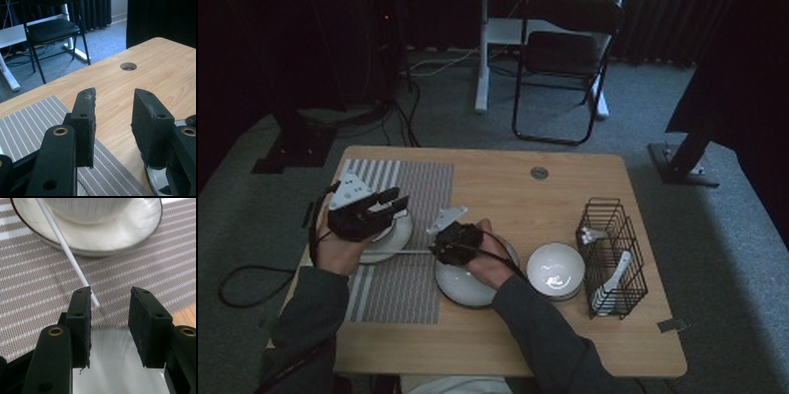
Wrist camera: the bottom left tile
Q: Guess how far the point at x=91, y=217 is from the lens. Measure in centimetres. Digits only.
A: 18.0
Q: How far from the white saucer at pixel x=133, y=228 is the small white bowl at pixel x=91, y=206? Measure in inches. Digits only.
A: 3.3
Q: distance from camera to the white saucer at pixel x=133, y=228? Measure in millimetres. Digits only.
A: 232
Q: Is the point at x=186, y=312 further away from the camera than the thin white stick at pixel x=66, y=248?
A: yes
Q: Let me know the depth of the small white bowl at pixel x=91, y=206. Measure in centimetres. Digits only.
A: 16.5
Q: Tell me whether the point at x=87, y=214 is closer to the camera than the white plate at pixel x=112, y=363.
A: no
